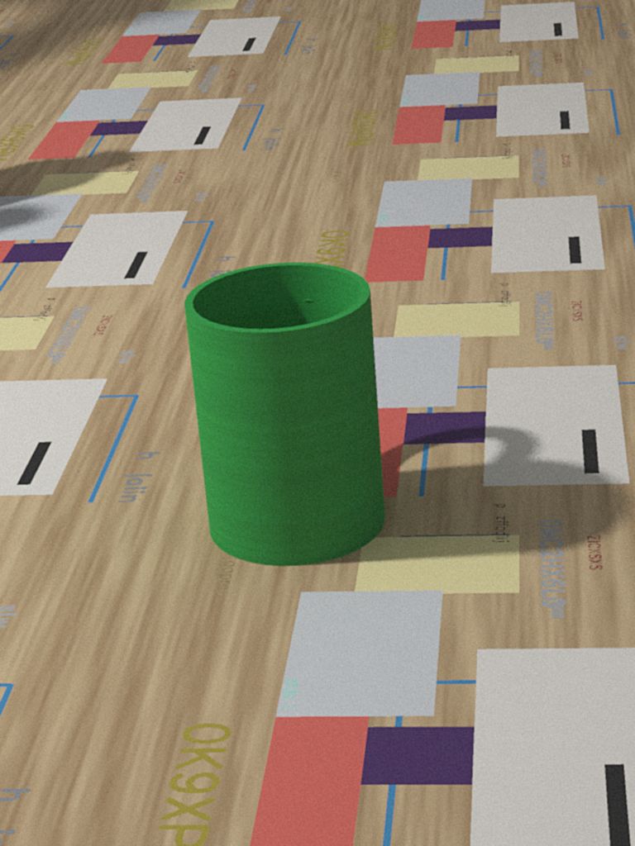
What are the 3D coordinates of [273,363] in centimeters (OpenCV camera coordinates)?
(-1.5, -2.0, 63.0)

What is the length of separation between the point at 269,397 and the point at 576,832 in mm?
192

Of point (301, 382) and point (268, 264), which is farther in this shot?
point (268, 264)

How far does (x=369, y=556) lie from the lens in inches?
26.24

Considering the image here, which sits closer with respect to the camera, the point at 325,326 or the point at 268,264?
the point at 325,326

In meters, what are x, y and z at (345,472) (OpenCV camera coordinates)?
(0.010, 0.017, 0.655)

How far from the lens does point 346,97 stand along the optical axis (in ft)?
3.968

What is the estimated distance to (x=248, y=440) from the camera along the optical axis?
0.646 metres

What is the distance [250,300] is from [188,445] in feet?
0.317

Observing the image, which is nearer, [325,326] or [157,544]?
[325,326]

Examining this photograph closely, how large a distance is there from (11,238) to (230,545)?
38.9 centimetres

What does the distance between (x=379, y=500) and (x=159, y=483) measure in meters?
0.100

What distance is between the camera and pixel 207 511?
26.94 inches

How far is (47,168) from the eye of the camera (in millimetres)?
1117

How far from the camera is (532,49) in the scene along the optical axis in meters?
1.286

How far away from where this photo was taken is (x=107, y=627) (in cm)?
63.6

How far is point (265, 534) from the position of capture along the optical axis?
0.661 meters
